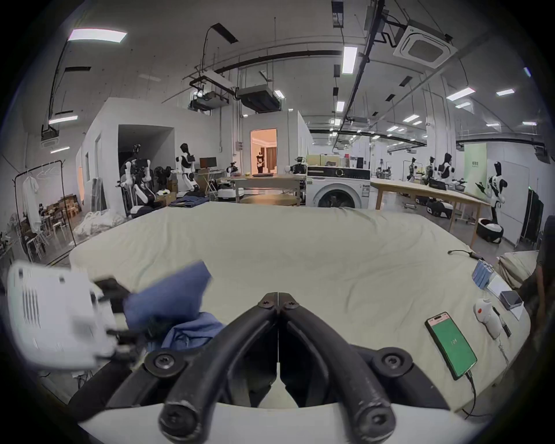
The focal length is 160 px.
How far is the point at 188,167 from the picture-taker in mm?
3458

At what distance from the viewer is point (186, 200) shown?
3.843 feet

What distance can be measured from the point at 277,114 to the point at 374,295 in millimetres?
6808

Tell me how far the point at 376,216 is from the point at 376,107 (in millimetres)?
9032

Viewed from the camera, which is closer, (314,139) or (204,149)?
(204,149)

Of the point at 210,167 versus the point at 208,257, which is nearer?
the point at 208,257

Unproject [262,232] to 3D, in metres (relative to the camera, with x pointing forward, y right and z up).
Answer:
(0.672, -0.063, -0.044)

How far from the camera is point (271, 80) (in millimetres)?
5539

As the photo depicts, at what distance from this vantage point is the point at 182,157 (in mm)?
3238

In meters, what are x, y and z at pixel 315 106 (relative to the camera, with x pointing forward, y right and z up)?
(6.816, 1.927, 5.846)

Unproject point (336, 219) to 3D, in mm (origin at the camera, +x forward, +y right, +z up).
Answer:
(815, 302, 14)

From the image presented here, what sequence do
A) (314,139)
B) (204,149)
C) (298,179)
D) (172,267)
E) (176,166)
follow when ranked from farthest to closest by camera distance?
(314,139) > (204,149) > (176,166) > (298,179) > (172,267)

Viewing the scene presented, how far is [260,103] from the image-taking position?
4.723 metres

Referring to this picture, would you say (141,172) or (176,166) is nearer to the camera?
(141,172)

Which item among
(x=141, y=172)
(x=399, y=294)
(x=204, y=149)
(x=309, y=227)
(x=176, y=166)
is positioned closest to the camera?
(x=399, y=294)

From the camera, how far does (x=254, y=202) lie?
1906mm

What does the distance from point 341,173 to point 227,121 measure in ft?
19.322

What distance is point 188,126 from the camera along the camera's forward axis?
434.8 centimetres

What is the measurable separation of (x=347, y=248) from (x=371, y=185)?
105.3 cm

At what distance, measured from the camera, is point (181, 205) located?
3.619 feet

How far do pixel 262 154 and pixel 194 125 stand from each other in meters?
2.920

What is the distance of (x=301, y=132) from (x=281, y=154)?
1409mm

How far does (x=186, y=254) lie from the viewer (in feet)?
1.615
